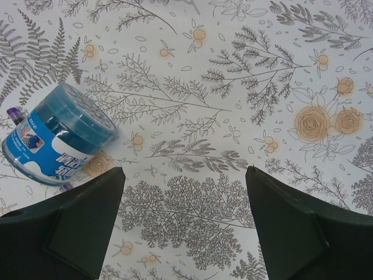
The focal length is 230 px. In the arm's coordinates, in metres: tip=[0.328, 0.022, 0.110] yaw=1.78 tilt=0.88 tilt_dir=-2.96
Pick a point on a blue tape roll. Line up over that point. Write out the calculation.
Blue tape roll: pixel (58, 134)
Where the gripper would land: (182, 160)
Error right in the picture: about -0.099 m
Error up in the picture: about 0.025 m
Picture right, in the arm's axes = (cos(yaw), sin(yaw)) = (cos(1.78), sin(1.78)) = (-0.208, 0.978)
Picture up, in the arm's axes = (-sin(yaw), cos(yaw)) = (-0.978, -0.208)
Move = error right * picture right + error up * picture up = -0.099 * (-0.208, 0.978) + 0.025 * (-0.978, -0.208) = (-0.004, -0.102) m
Target = tip + move = (0.328, 0.022) + (-0.004, -0.102) = (0.324, -0.080) m
Length of the move = sqrt((-0.004)^2 + (-0.102)^2) = 0.102 m
Lined up already (within 0.02 m)? 0.102 >= 0.02, so no
